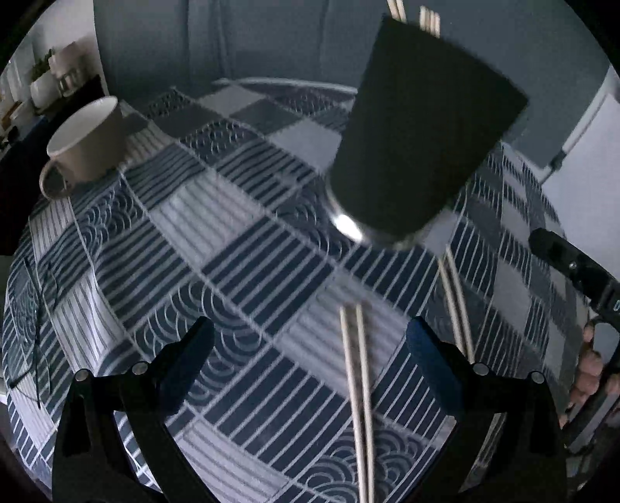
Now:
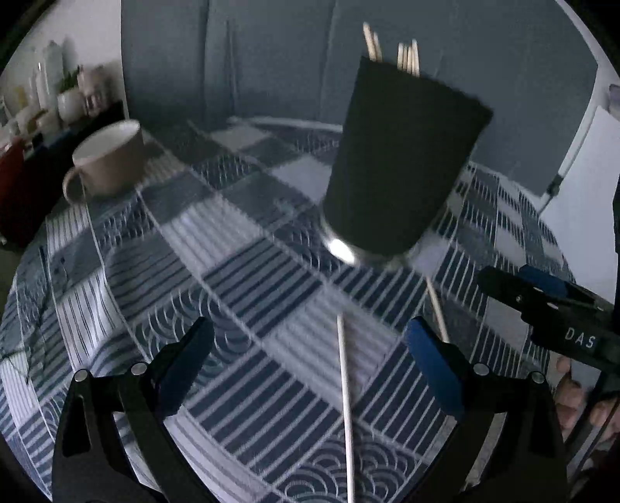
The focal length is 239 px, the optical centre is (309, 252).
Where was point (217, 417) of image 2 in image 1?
[235, 421]
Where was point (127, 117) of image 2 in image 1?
[105, 91]
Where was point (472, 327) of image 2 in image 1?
[480, 310]
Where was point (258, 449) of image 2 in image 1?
[278, 448]
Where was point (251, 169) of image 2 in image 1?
[246, 137]
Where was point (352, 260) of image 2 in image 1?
[362, 239]
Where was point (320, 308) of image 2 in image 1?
[332, 297]
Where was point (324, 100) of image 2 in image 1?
[323, 58]
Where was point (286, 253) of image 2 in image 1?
[292, 235]
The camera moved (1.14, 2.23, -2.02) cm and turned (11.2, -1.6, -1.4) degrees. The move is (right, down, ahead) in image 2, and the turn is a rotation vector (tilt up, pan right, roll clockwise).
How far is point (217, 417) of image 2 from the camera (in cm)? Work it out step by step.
Same point in image 1: (235, 421)
Lens distortion: too large to triangulate
Depth ≈ 11.8 cm
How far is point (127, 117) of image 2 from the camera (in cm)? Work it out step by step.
Same point in image 1: (105, 91)
Lens distortion: too large to triangulate
Depth ≈ 32.3 cm
